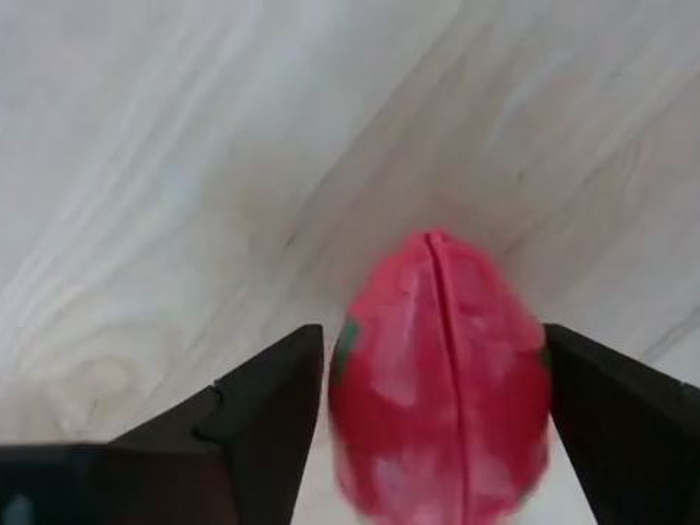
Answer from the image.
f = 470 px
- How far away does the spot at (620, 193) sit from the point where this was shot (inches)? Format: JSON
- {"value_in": 4.3}
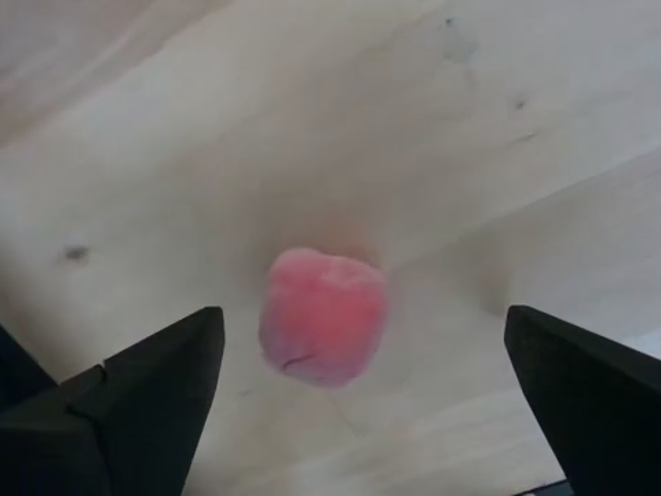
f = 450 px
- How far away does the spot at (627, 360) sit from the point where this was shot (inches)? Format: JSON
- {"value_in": 2.9}
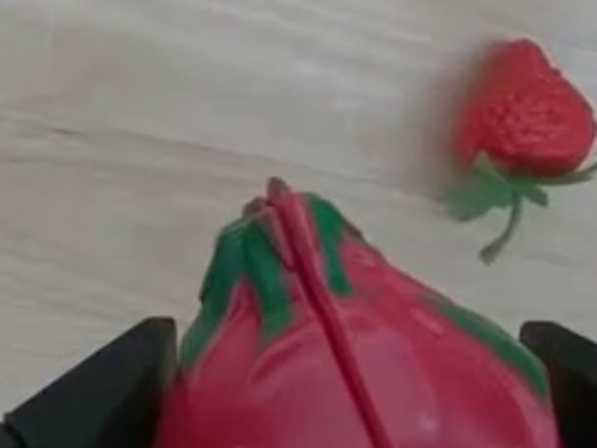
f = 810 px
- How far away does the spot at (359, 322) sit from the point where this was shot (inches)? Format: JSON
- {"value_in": 3.3}
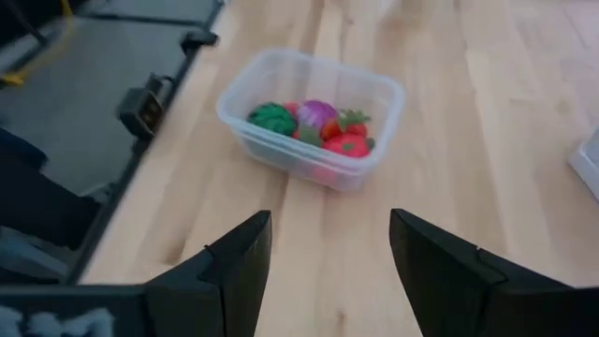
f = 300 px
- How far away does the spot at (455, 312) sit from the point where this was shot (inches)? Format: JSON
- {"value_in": 2.7}
